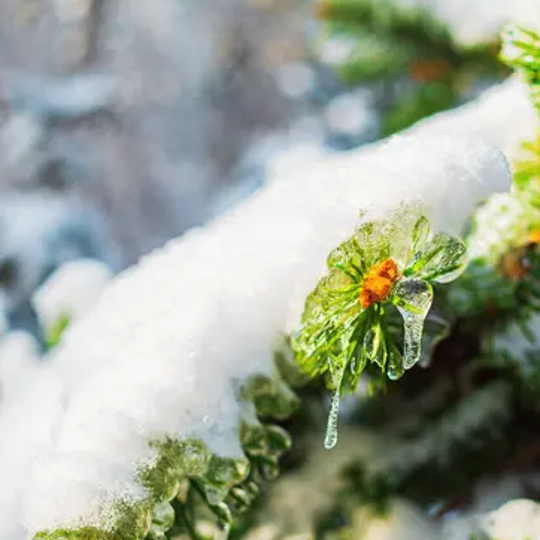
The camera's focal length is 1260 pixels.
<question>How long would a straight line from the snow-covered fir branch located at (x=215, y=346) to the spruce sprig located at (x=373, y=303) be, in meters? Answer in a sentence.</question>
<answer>The distance separating the snow-covered fir branch located at (x=215, y=346) and the spruce sprig located at (x=373, y=303) is roughly 0.045 meters.</answer>
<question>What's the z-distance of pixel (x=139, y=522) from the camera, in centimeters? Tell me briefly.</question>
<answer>Pixel (x=139, y=522) sits 26.5 centimeters from the camera.</answer>
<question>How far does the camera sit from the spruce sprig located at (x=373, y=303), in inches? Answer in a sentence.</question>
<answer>The range from the camera to the spruce sprig located at (x=373, y=303) is 10.3 inches.</answer>
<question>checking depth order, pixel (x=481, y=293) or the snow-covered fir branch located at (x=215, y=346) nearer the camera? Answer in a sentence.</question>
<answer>Of pixel (x=481, y=293) and the snow-covered fir branch located at (x=215, y=346), the camera is closer to the snow-covered fir branch located at (x=215, y=346).</answer>
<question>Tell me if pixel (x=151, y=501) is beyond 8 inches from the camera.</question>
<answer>Yes.</answer>
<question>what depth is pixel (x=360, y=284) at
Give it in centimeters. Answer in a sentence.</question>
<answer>From where the picture was taken, pixel (x=360, y=284) is about 26.1 centimeters away.</answer>
